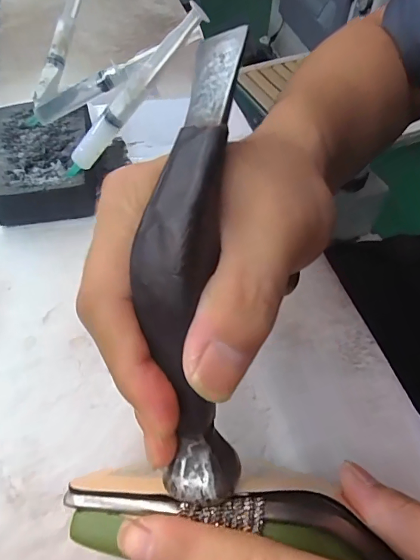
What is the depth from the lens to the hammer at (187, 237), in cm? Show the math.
Edges: (202, 44), (193, 505)
True size across the view ≈ 15.6 cm
Size in pixels = √((202 − 193)² + (505 − 44)²) = 461 px
Focal length ≈ 420 px
Depth = focal length × true size / size in pixels = 420 × 15.6 / 461 = 14.2 cm
